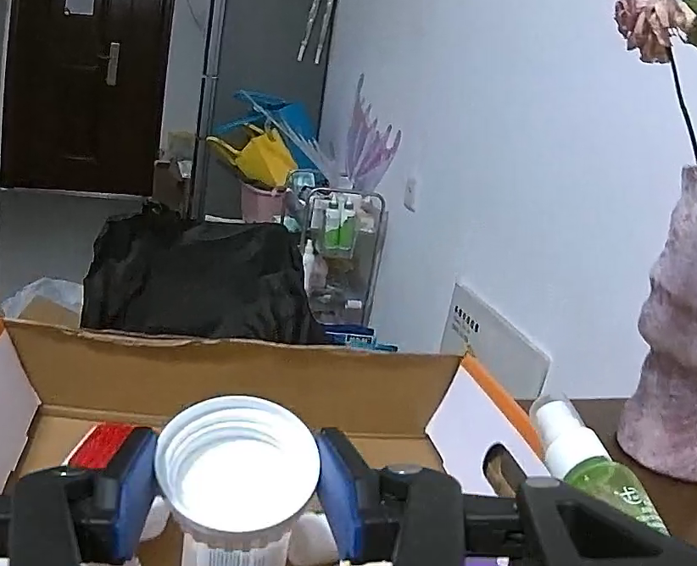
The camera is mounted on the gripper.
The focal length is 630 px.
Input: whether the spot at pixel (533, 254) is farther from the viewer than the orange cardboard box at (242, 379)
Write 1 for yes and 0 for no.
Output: 1
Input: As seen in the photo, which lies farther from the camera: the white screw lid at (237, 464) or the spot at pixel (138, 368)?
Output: the spot at pixel (138, 368)
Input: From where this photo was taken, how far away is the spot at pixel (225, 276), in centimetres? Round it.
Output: 142 cm
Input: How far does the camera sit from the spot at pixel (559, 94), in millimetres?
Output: 1144 mm
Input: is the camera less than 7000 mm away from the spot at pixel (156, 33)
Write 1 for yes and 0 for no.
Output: 1
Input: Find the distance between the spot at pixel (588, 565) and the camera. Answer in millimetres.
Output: 72 mm
